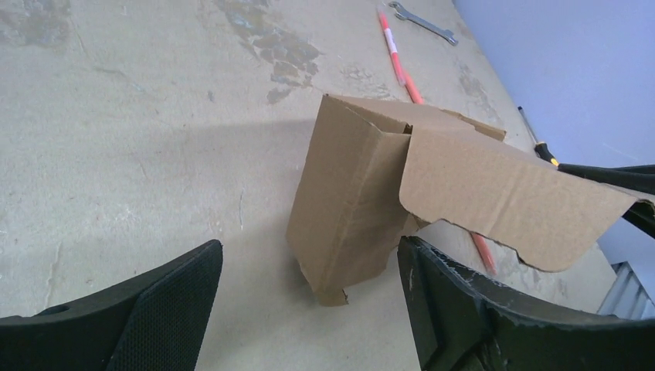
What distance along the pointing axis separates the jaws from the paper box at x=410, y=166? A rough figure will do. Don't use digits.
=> sixteen millimetres
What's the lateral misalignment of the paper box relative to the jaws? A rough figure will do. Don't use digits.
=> right forty millimetres
